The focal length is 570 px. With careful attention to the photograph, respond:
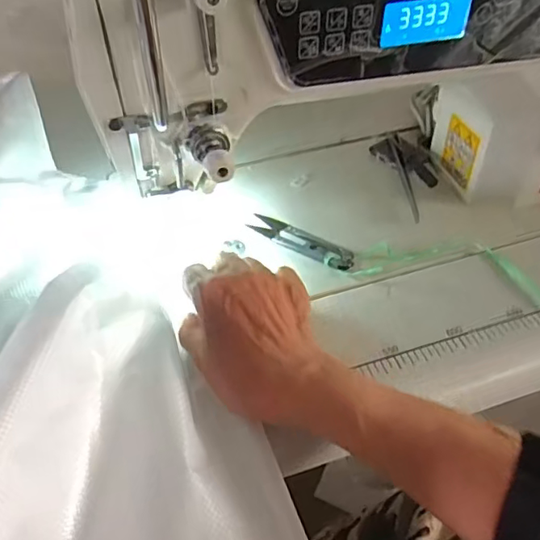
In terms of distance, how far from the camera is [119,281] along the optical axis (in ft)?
1.369

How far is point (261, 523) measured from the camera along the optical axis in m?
0.305

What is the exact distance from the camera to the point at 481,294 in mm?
419

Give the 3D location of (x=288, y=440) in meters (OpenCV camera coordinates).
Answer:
(0.012, 0.107, 0.355)

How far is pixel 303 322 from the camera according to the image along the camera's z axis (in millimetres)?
354

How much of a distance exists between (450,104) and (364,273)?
0.558 ft

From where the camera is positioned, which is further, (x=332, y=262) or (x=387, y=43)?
(x=332, y=262)

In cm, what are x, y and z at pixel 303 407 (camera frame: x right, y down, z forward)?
(1.8, 7.5, 31.0)

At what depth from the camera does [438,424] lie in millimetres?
297

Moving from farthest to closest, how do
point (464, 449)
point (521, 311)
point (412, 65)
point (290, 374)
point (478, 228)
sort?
point (478, 228) → point (521, 311) → point (412, 65) → point (290, 374) → point (464, 449)

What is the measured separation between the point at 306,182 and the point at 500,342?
0.215m

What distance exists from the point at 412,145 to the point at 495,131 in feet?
0.354

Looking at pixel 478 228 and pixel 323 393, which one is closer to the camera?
pixel 323 393

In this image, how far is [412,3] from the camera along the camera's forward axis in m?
0.332

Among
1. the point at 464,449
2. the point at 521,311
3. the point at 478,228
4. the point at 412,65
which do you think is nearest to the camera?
the point at 464,449

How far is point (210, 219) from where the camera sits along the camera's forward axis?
0.477m

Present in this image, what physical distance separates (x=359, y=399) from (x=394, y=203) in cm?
22.6

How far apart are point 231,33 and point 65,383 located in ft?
0.681

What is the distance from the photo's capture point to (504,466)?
0.273 metres

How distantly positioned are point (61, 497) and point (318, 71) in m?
0.271

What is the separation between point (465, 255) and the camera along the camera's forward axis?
439 mm

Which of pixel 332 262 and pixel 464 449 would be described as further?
pixel 332 262

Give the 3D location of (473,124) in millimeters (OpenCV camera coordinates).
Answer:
(160, -114, 450)
